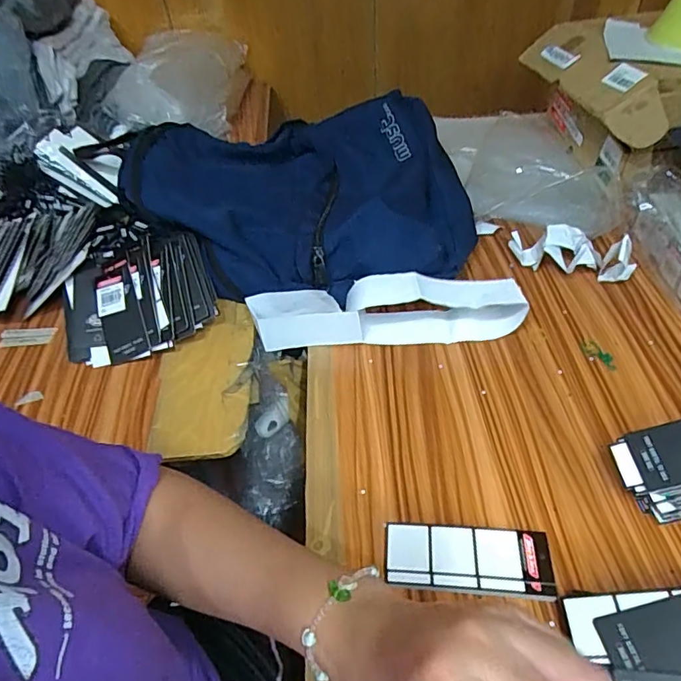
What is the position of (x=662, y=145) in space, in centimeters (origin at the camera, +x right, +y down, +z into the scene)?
(39.2, -23.7, 63.1)

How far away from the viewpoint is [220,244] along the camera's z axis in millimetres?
589

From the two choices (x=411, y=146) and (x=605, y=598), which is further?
(x=411, y=146)

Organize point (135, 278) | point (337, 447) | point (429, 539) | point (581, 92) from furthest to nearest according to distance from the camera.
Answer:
1. point (581, 92)
2. point (135, 278)
3. point (337, 447)
4. point (429, 539)

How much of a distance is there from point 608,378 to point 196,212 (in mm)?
477

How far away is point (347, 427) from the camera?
1.573 ft

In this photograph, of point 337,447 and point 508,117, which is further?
point 508,117

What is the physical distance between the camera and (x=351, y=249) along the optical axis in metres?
0.566

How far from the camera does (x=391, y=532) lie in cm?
40.5

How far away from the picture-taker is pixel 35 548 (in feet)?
0.800

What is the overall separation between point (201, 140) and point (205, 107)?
19.0 cm

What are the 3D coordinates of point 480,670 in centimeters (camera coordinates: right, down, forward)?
(4.9, 11.5, 18.2)

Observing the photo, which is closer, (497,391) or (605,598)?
(605,598)

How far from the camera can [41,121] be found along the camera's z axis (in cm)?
72.3

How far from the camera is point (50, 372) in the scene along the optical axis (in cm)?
56.3

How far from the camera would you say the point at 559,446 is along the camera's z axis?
45.3 cm

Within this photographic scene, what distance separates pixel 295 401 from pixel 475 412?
220 mm

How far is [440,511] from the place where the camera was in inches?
16.44

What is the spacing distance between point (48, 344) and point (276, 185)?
1.156ft

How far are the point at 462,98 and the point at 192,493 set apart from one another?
1.293 metres

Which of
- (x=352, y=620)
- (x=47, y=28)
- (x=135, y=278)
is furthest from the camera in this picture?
(x=47, y=28)

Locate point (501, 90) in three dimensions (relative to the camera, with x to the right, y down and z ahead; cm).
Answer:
(41.1, -63.8, 131.5)
